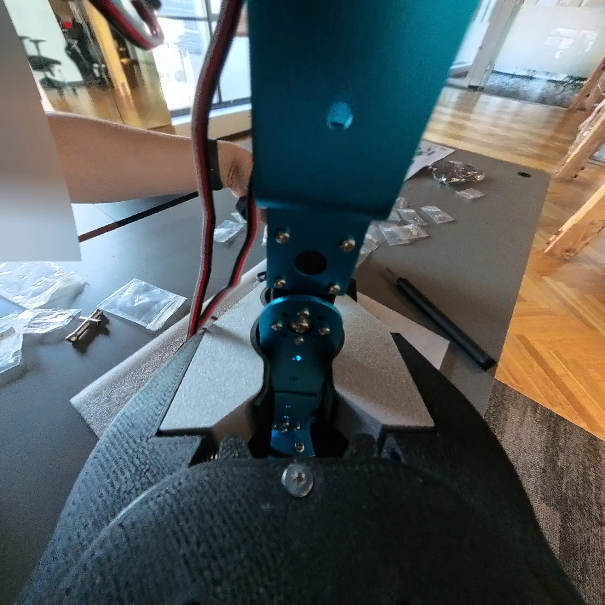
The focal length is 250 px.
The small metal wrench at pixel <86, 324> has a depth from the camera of 0.296 m.
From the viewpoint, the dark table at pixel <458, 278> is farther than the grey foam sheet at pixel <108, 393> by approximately 0.157 m.
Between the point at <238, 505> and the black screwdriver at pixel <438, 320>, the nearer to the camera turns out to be the point at <238, 505>.
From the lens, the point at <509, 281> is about 0.412 m away.
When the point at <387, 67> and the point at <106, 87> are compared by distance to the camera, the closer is the point at <387, 67>.
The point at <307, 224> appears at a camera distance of 0.060 m.
